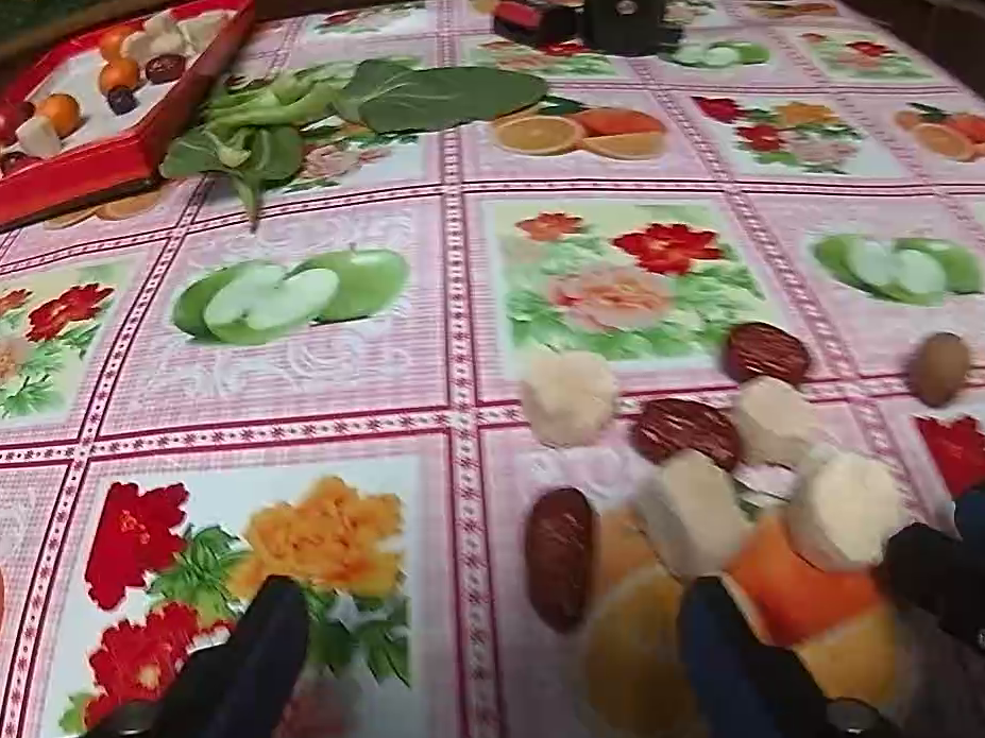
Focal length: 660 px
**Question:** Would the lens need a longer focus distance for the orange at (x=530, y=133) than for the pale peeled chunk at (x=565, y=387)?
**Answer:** yes

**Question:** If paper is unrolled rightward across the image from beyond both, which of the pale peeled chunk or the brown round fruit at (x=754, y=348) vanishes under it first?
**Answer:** the pale peeled chunk

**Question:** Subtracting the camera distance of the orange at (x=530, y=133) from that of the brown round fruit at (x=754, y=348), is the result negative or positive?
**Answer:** negative

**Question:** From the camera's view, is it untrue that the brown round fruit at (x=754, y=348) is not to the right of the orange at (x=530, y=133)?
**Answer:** yes

